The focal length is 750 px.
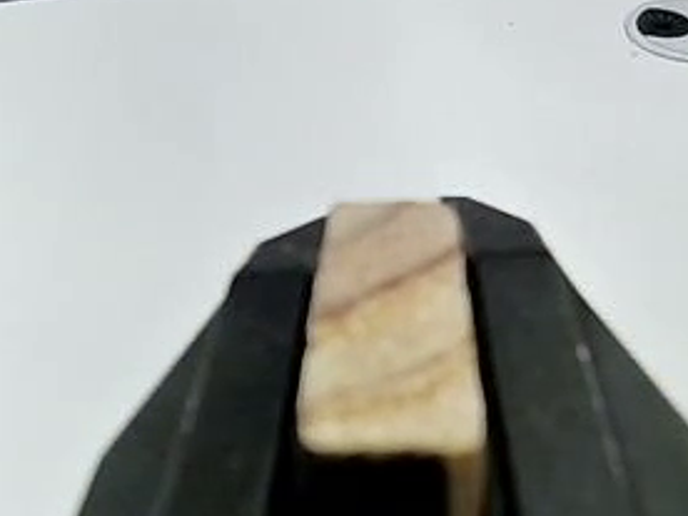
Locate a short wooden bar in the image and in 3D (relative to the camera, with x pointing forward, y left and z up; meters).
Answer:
(390,340), at (0.066, -0.004, -0.007)

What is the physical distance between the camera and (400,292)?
0.070 meters

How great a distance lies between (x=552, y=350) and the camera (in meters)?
0.064

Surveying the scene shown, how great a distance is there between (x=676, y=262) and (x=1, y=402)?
21.6 centimetres

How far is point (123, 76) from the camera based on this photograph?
341mm

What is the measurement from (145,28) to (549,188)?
0.215m

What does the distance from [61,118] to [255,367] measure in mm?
289

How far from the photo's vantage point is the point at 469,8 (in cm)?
36.9

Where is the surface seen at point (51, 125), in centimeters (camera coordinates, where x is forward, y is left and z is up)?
(31.8, 12.4, 5.6)

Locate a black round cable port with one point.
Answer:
[686,26]

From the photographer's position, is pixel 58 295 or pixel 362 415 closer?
pixel 362 415

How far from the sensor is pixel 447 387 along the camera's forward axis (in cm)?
6.2

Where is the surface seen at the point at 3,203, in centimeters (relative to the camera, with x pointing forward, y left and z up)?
(28.8, 12.9, 2.1)

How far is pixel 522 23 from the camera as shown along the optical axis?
35.9 cm

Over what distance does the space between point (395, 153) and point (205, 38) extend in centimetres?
12.6

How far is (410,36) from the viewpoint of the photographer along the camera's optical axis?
0.356 m

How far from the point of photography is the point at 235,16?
1.226 feet

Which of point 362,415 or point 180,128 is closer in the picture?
point 362,415

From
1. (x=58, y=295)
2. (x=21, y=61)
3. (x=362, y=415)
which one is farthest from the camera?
(x=21, y=61)
